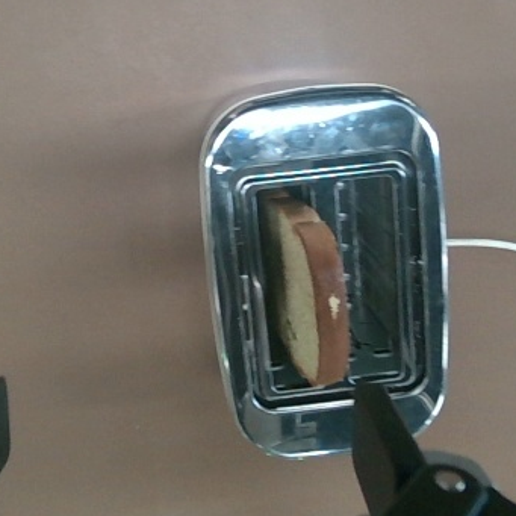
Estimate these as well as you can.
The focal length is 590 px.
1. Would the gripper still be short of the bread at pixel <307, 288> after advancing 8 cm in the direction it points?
yes
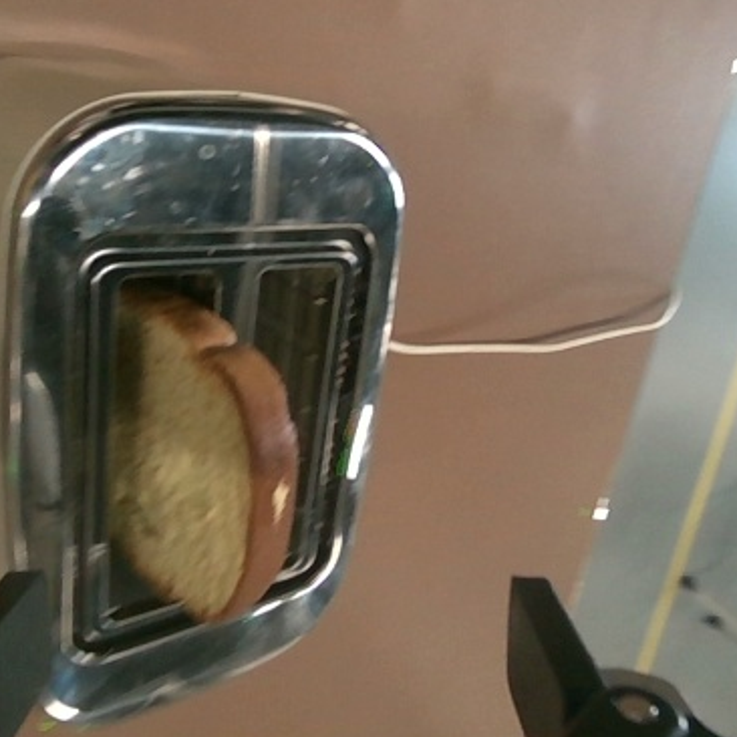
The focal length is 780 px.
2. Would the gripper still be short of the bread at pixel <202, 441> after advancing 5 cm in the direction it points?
yes
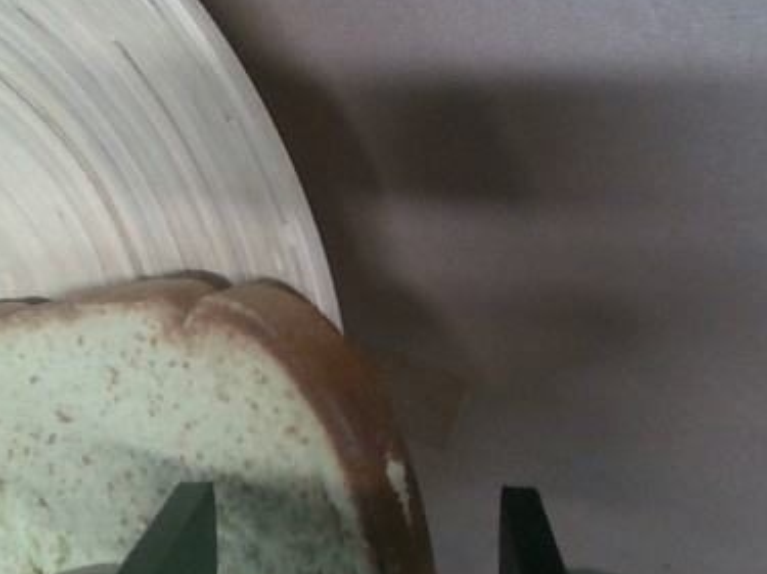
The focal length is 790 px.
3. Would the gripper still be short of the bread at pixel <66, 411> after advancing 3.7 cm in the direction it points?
no
